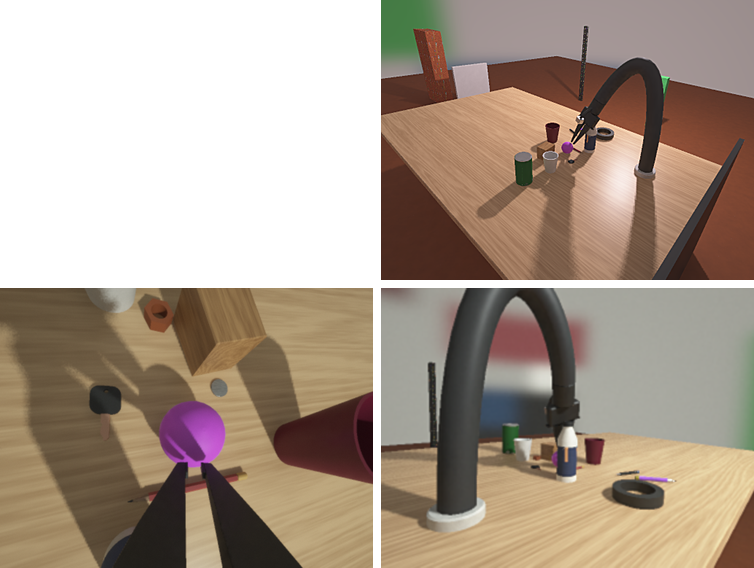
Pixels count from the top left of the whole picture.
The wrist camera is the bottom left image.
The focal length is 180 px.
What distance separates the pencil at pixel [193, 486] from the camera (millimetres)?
170mm
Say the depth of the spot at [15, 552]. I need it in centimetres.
13.2cm
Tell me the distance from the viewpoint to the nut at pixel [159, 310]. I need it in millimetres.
188mm
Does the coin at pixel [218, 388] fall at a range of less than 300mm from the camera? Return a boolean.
True
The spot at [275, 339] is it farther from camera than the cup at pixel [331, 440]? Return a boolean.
True
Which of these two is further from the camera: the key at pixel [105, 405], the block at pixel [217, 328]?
The key
